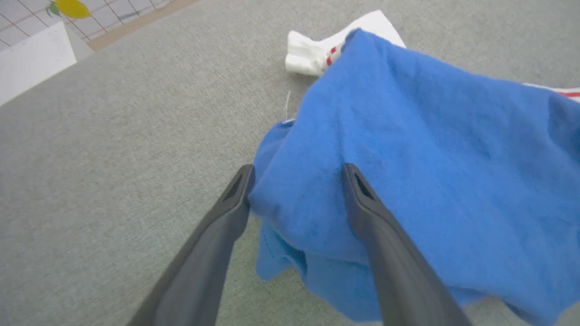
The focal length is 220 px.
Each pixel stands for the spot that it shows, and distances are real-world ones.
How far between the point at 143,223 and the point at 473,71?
29.8 cm

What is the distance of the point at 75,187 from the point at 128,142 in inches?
1.83

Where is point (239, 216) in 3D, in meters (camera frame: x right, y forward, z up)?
(-0.019, 0.086, -0.024)

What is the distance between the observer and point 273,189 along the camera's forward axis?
0.337ft

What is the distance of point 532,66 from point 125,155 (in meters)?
0.379

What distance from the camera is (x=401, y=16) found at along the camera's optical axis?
219mm

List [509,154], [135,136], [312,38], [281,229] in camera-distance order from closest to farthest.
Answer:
[281,229] → [509,154] → [135,136] → [312,38]

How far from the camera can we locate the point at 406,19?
0.218 m

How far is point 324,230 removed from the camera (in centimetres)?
10.6

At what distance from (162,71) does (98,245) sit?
0.452ft

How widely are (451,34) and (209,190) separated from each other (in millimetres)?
268

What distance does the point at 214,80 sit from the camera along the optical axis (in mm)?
181

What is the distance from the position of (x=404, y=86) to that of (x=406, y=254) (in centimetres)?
10.8

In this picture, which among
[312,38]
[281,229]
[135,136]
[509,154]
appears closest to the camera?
[281,229]

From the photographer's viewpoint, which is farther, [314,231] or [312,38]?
[312,38]

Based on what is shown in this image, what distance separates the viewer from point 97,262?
0.443ft

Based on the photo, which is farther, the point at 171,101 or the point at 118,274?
the point at 171,101

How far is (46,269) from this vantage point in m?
0.133

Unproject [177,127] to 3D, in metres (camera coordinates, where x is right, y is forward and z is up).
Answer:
(-0.083, 0.166, 0.021)

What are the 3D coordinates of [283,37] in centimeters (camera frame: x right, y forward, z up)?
(-0.5, 19.9, 10.6)

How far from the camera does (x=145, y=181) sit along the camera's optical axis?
15.2cm

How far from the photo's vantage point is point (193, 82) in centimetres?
18.0

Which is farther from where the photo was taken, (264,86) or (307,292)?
(264,86)
